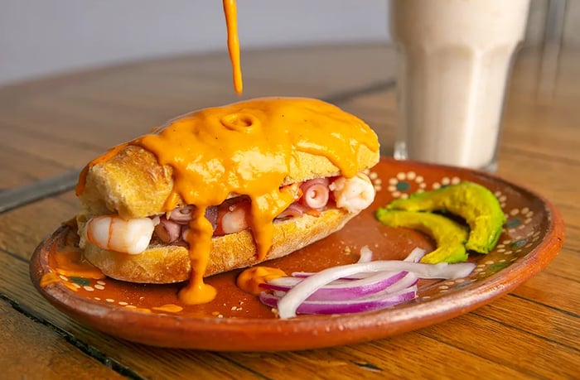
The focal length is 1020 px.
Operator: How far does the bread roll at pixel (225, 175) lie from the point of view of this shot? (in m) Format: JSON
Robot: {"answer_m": 0.504}
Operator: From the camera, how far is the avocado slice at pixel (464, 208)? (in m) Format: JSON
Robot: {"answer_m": 0.584}
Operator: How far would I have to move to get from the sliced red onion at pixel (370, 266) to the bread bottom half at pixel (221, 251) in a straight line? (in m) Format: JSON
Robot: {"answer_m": 0.076}
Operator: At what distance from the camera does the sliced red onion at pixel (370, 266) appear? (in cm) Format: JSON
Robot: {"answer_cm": 50.9}
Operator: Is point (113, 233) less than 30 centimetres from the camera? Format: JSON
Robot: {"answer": false}
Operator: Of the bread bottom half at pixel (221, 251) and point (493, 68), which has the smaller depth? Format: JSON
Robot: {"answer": "bread bottom half at pixel (221, 251)"}
